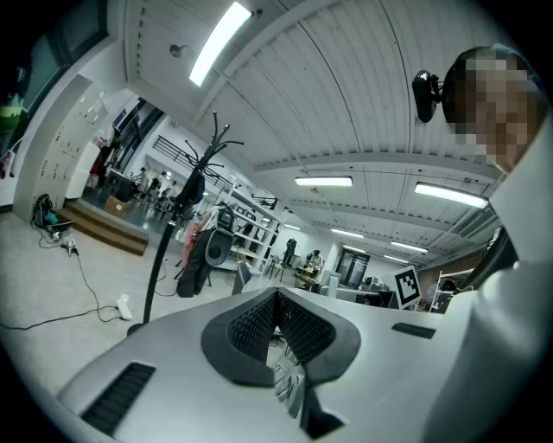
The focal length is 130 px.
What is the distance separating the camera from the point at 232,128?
2.285 meters

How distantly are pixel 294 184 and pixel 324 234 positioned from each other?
8.302 ft

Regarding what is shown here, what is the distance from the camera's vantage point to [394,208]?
240.4 cm

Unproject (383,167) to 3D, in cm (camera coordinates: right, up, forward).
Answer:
(175.3, 88.0, 167.0)

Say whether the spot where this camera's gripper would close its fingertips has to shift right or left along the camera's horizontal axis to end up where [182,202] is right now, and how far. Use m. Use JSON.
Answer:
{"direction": "left", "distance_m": 0.568}

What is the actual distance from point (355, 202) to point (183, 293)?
12.950 ft

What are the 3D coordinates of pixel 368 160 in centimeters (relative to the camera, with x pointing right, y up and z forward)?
(138.9, 91.0, 159.3)

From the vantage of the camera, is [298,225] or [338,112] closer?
[338,112]

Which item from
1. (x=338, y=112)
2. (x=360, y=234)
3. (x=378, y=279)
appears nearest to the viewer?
(x=378, y=279)

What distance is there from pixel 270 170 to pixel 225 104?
5.581ft

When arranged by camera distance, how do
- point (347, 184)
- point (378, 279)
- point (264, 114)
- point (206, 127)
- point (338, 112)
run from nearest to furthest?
1. point (378, 279)
2. point (338, 112)
3. point (264, 114)
4. point (347, 184)
5. point (206, 127)

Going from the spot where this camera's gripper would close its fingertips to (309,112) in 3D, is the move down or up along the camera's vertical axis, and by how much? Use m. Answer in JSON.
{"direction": "up", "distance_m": 1.538}

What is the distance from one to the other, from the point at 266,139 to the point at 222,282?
9.727ft

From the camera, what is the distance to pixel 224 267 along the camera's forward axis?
9.555 ft

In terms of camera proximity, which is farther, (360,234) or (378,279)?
(360,234)

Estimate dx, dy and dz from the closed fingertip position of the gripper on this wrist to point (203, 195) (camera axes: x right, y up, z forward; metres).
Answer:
(-0.483, 0.230, 0.686)

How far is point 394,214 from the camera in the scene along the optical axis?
2.580m

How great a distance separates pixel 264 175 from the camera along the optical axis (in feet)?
12.432

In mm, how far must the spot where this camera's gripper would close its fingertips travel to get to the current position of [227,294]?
2354

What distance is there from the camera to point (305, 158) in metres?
2.369

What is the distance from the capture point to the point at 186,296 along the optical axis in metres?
1.359

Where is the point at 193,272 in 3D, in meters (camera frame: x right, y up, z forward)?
(-1.048, -0.658, 1.450)

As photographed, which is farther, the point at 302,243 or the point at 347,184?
the point at 302,243

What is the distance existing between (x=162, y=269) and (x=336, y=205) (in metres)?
4.305

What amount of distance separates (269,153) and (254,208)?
144.8 centimetres

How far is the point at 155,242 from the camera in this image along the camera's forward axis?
220.1 cm

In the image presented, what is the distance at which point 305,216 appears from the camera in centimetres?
469.8
